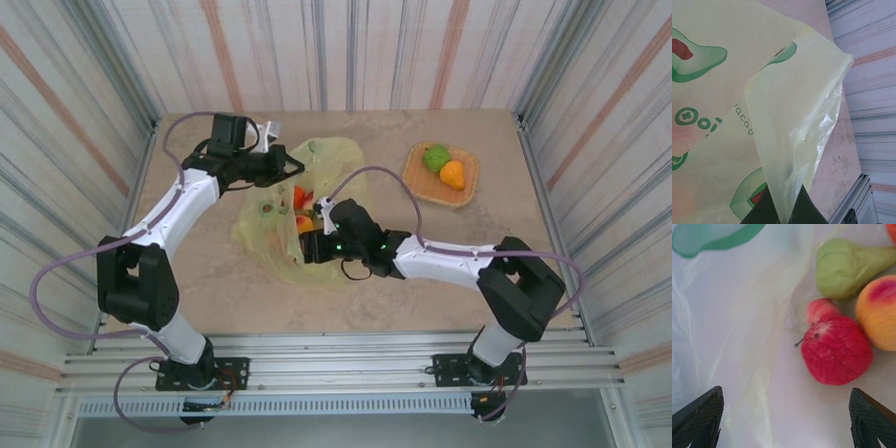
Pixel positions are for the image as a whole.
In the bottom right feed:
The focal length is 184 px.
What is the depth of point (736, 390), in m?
0.297
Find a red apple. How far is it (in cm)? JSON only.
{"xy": [837, 350], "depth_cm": 16.2}
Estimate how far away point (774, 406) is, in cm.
24.3
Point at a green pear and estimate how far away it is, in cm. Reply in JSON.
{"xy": [846, 266], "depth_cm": 18.1}
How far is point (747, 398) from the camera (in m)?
0.278
